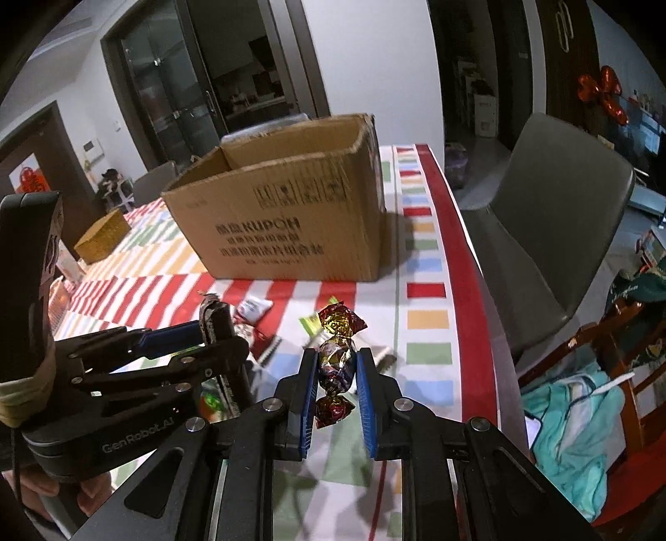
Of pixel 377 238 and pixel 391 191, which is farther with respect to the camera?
pixel 391 191

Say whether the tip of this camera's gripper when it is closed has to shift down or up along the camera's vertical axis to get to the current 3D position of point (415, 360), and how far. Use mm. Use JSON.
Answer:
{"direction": "down", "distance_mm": 27}

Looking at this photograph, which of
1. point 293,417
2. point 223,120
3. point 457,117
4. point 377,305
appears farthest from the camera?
point 457,117

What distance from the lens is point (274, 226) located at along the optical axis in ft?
0.783

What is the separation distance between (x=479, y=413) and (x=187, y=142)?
2.136 meters

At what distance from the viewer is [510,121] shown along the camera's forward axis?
6.545ft

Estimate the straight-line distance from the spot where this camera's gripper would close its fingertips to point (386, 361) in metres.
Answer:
0.100

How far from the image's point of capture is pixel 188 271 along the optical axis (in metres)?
0.378

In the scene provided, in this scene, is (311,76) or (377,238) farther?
(311,76)

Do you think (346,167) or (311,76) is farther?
(311,76)

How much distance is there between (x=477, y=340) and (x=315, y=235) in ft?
0.591

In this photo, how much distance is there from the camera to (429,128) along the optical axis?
111.5 cm

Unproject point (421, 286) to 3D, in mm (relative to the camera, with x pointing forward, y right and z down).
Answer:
(262, 90, 0)

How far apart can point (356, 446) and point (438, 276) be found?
0.627 ft

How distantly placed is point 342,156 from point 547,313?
558 mm

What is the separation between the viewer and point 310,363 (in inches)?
4.08

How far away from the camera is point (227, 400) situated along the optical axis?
0.146 meters

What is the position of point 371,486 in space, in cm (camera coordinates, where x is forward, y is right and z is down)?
(14.7, 2.5, 14.8)

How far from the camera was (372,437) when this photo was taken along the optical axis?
6.8 cm

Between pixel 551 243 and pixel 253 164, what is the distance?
2.118 feet

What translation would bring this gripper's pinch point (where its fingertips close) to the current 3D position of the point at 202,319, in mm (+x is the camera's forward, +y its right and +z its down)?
(9, -82, -17)

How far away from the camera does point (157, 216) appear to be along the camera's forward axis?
2.102 ft

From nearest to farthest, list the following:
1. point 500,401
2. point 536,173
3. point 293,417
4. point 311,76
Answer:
point 293,417 → point 500,401 → point 536,173 → point 311,76

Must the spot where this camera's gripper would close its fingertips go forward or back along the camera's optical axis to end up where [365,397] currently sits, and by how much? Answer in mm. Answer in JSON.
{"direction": "back", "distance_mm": 44}

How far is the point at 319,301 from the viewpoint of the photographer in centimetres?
27.8

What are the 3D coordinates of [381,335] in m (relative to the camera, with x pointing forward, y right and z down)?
(0.235, 0.042, 0.045)
